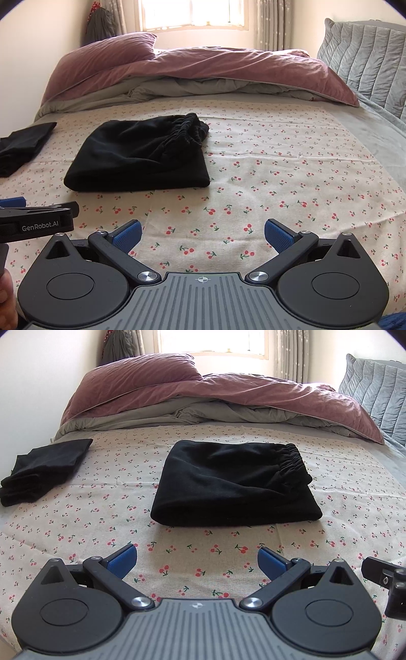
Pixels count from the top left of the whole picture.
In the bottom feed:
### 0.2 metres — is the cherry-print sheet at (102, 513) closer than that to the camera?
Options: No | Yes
No

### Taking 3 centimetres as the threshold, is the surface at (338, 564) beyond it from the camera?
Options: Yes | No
Yes

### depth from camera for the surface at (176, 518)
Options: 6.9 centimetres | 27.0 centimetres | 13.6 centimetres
27.0 centimetres

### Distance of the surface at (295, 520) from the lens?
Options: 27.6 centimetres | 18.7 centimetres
27.6 centimetres

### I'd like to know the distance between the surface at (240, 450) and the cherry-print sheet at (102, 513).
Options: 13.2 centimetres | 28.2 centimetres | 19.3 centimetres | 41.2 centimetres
28.2 centimetres

